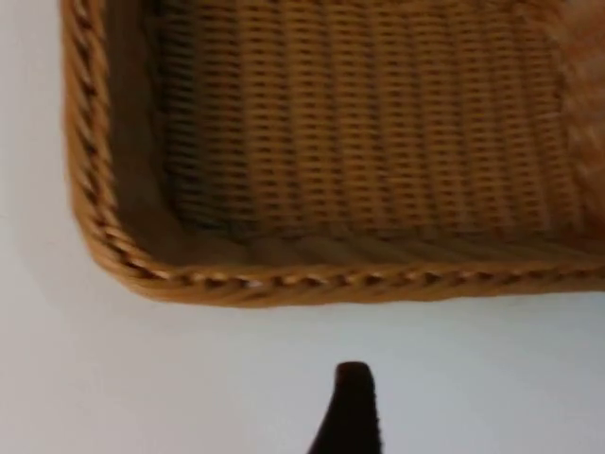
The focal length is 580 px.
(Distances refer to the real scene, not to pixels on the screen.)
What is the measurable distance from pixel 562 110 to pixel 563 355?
13.8 cm

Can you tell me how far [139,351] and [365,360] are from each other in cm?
10.7

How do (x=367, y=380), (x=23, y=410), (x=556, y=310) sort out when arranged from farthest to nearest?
(x=556, y=310), (x=23, y=410), (x=367, y=380)

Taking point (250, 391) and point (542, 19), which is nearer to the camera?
point (250, 391)

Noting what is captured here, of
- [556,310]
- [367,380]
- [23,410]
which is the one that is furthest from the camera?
[556,310]

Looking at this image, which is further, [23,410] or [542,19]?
[542,19]

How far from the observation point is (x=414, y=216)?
303 mm

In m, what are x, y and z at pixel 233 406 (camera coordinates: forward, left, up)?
(0.264, 0.033, -0.076)

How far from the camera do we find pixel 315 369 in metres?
0.276

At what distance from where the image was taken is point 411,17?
0.321 metres

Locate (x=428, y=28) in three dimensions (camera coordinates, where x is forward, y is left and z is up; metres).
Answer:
(0.323, -0.068, 0.115)

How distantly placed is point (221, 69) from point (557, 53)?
196 millimetres

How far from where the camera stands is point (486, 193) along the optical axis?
0.314m

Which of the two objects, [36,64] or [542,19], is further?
[542,19]

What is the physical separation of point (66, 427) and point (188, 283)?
9.1cm

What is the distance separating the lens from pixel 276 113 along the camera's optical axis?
29.5 centimetres

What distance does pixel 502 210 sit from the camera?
1.030 ft

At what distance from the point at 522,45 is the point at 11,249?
0.289m

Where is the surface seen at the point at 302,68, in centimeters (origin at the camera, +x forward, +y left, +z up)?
(30.3, 0.2, 8.8)

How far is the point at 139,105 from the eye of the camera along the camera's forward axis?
0.843 feet

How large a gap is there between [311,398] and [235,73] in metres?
0.164

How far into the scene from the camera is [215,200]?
27.8cm

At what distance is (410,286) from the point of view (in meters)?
0.237
